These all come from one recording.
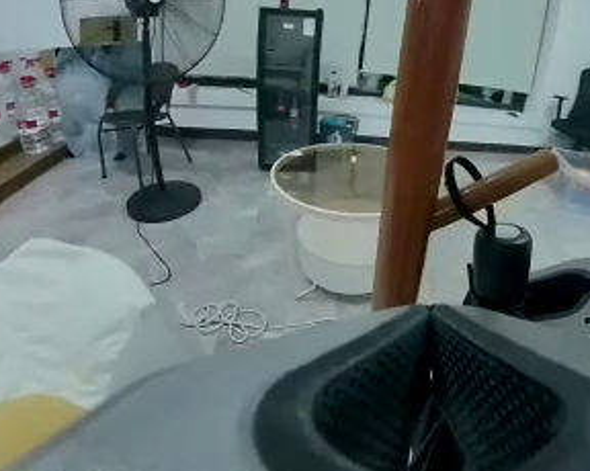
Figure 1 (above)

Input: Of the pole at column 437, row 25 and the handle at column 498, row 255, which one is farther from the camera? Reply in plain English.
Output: I think the handle.
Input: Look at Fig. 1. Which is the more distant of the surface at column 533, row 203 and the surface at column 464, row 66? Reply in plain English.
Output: The surface at column 464, row 66 is the farther one.
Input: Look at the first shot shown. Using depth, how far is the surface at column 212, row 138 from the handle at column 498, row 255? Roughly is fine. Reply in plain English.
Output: My estimate is 9 feet.
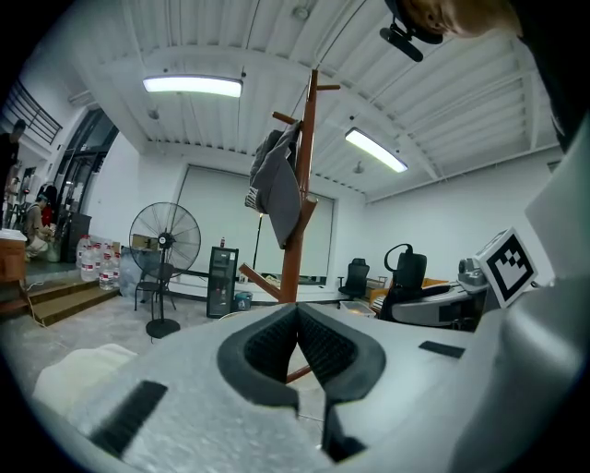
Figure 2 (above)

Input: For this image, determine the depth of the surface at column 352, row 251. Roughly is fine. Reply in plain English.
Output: About 11 feet.
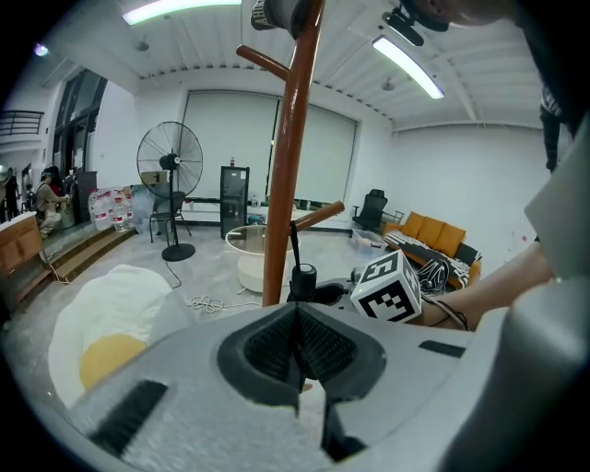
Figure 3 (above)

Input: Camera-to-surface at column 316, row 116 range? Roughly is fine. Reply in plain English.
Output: It's roughly 7 feet from the lens.
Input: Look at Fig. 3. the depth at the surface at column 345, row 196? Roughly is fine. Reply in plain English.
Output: It's about 10 feet away.
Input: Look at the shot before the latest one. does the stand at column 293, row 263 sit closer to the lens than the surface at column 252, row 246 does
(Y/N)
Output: Y
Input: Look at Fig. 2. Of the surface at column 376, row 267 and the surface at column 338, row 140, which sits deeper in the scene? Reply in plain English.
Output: The surface at column 376, row 267 is deeper.
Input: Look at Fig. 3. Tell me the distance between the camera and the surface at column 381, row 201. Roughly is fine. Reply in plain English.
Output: I'd estimate 9 feet.
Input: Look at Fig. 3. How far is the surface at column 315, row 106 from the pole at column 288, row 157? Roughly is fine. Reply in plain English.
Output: Best guess: 11 feet.
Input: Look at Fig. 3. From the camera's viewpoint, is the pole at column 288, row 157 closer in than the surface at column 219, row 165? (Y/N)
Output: Y
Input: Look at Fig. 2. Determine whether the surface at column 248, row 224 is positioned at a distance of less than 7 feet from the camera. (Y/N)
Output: N
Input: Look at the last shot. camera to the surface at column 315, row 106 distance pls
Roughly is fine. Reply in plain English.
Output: Estimated at 7 feet.
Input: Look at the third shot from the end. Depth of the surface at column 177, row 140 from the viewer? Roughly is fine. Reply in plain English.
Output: It's about 9 feet away.
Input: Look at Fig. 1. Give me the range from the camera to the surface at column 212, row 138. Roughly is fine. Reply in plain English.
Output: Somewhere near 9 feet.
